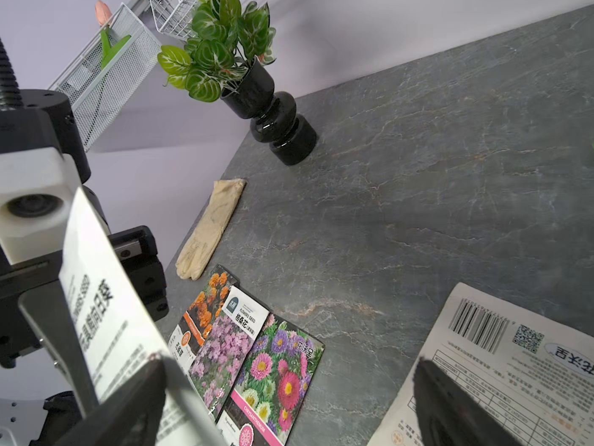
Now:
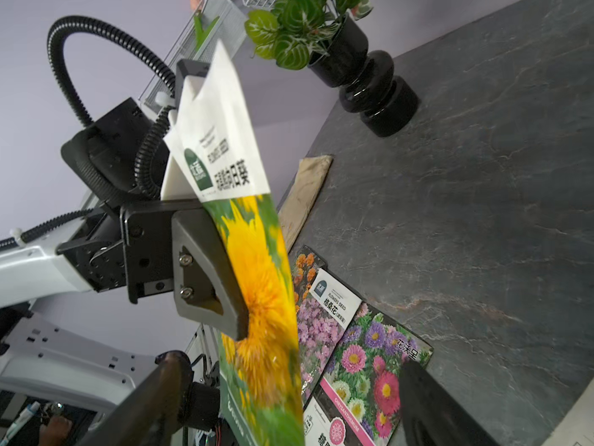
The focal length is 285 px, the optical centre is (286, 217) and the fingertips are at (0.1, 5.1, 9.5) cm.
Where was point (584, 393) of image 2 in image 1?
[416, 360]
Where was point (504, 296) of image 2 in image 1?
[372, 295]
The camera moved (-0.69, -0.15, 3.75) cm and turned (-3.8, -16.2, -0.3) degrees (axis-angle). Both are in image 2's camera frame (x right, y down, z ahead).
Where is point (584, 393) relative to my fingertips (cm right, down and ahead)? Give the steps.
Match in image 1: (416, 360)
Lens distortion: small
Corrected for the turn = (416, 360) rotated by (3.8, 16.2, 0.3) degrees = (523, 363)
Shift in x = 523 − 584 = -61 px
Pixels from centre = 523 − 286 = 237 px
Depth = (focal length × move right − pixels from centre × move ahead) / shift = (285 × (-0.69) − 237 × 3.75) / (-61) = (-196.65 − 888.75) / (-61) = -1085.4 / (-61) = 17.8 cm
Right of the camera ≈ 18.7 cm
Down from the camera ≈ 10.3 cm
Offset = (right, down, depth) − fingertips = (18.7, 10.3, 17.8) − (0.1, 5.1, 9.5) = (18.6, 5.2, 8.3) cm
Is that point where the fingertips would close? no
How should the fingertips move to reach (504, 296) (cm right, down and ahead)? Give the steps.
Match in image 1: (372, 295)
Lens distortion: small
Corrected for the turn = (372, 295) rotated by (3.8, 16.2, 0.3) degrees = (468, 285)
Shift in x = 468 − 504 = -36 px
Pixels from centre = 468 − 286 = 182 px
Depth = (focal length × move right − pixels from centre × move ahead) / shift = (285 × (-0.69) − 182 × 3.75) / (-36) = (-196.65 − 682.5) / (-36) = -879.15 / (-36) = 24.4 cm
Right of the camera ≈ 18.7 cm
Down from the camera ≈ 6.3 cm
Offset = (right, down, depth) − fingertips = (18.7, 6.3, 24.4) − (0.1, 5.1, 9.5) = (18.6, 1.2, 14.9) cm
Is that point where the fingertips would close? no
